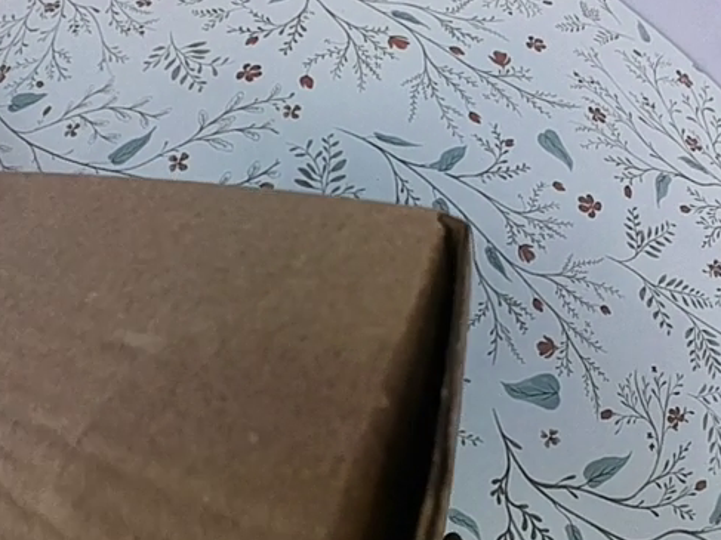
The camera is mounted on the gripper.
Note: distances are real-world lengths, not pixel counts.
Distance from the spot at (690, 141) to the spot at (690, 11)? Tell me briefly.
That's roughly 13.4 centimeters.
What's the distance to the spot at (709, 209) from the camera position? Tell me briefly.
Roughly 30.7 centimeters from the viewpoint.
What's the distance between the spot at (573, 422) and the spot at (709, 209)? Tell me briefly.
roughly 20.0 centimeters
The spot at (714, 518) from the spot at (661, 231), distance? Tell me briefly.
Looks like 19.1 centimeters.
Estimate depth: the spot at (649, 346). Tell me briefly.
About 26.6 centimeters from the camera.
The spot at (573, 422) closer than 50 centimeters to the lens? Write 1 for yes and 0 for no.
1
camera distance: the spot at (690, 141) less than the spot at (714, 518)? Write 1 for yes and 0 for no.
0
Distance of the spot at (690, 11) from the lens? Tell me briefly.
Depth: 34.0 centimeters.
